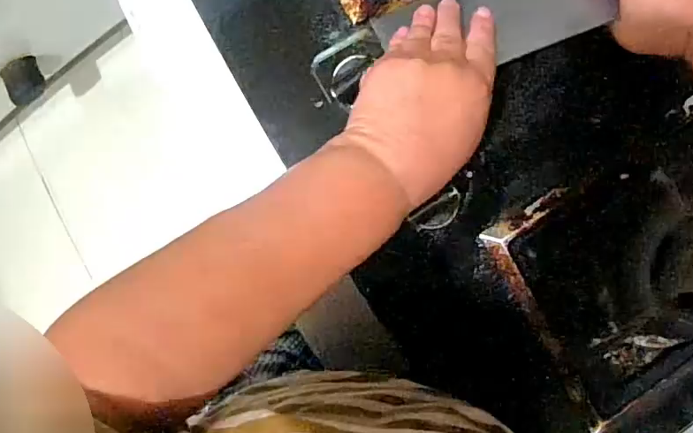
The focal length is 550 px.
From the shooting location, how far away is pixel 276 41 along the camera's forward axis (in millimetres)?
406

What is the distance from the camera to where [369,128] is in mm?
308

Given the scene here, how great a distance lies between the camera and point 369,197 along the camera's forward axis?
0.969ft

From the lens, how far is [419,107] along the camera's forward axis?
0.987 feet

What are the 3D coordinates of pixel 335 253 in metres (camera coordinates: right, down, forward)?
(-0.006, 0.019, 0.287)

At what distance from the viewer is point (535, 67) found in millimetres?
401

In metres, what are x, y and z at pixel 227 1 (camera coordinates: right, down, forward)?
(-0.098, -0.170, 0.407)

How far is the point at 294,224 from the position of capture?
280 millimetres

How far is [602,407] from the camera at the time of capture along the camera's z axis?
1.365 ft

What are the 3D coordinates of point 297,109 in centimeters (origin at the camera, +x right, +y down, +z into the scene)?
(-3.8, -8.1, 41.2)

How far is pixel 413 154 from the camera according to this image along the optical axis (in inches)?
11.99

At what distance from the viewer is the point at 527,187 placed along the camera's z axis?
1.311 ft
